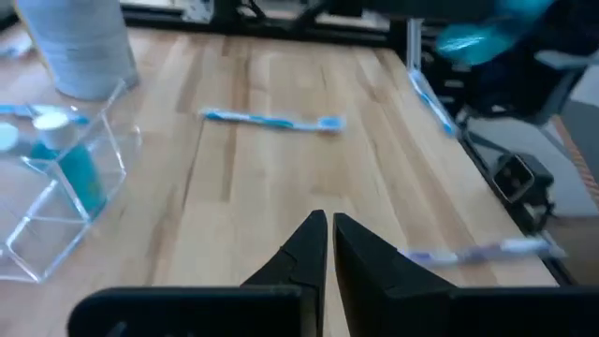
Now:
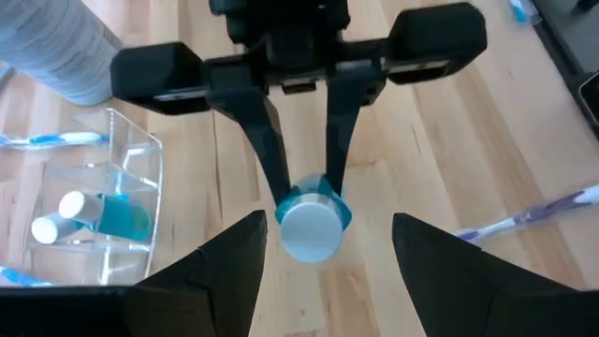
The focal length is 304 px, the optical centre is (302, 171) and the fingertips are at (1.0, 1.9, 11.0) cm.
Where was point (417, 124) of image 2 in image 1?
[378, 177]
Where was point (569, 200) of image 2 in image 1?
[497, 249]
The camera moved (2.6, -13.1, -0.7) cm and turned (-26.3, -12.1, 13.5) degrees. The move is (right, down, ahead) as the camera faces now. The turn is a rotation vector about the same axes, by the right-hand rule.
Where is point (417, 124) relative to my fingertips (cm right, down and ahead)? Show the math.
In image 1: (378, 177)
Lens distortion: small
With the camera's turn undone = (378, 177) rotated by (26.3, 12.1, -13.5) degrees = (447, -9)
Shift in y = -9 - 124 = -133 px
Pixels from centre = -9 - 171 = -180 px
Depth = (focal length × move down - pixels from centre × move ahead) / shift = (304 × (-13.1) - (-180) × (-0.7)) / (-133) = (-3982.4 - 126) / (-133) = -4108.4 / (-133) = 30.9 cm
Right of the camera = (x - centre x) × depth / focal length = (417 - 302) × 30.9 / 304 = 11.7 cm
Down from the camera = (y - centre y) × depth / focal length = (124 - 171) × 30.9 / 304 = -4.8 cm
From the fingertips = (right, down, depth) - fingertips = (11.7, -4.8, 30.9) - (1.0, 1.9, 11.0) = (10.7, -6.7, 19.9) cm
Between the fingers? no
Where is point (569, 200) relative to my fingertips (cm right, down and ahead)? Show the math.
In image 1: (497, 249)
Lens distortion: small
With the camera's turn undone = (497, 249) rotated by (26.3, 12.1, -13.5) degrees = (609, 41)
Shift in y = 41 - 200 = -159 px
Pixels from centre = 41 - 171 = -130 px
Depth = (focal length × move down - pixels from centre × move ahead) / shift = (304 × (-13.1) - (-130) × (-0.7)) / (-159) = (-3982.4 - 91) / (-159) = -4073.4 / (-159) = 25.6 cm
Right of the camera ≈ 22.8 cm
Down from the camera ≈ 2.5 cm
From the fingertips = (right, down, depth) - fingertips = (22.8, 2.5, 25.6) - (1.0, 1.9, 11.0) = (21.8, 0.6, 14.6) cm
Between the fingers? no
